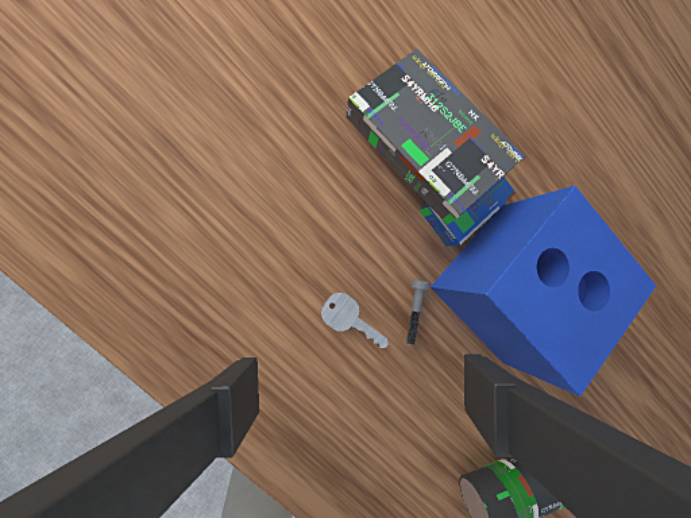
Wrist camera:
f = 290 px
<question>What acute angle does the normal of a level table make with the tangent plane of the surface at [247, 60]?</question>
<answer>90°</answer>
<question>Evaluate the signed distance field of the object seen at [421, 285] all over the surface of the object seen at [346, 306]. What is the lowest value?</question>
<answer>12 millimeters</answer>
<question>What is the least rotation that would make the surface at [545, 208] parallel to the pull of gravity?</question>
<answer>1°</answer>
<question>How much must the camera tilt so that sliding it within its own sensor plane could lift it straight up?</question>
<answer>78°</answer>
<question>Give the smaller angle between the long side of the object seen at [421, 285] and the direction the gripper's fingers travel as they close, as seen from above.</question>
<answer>77°</answer>
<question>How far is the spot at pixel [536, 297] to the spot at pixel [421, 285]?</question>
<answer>62 millimeters</answer>
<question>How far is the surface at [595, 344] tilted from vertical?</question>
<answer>90°</answer>
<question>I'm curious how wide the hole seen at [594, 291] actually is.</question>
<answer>22 millimeters</answer>
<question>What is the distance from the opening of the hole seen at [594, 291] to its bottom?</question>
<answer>13 millimeters</answer>
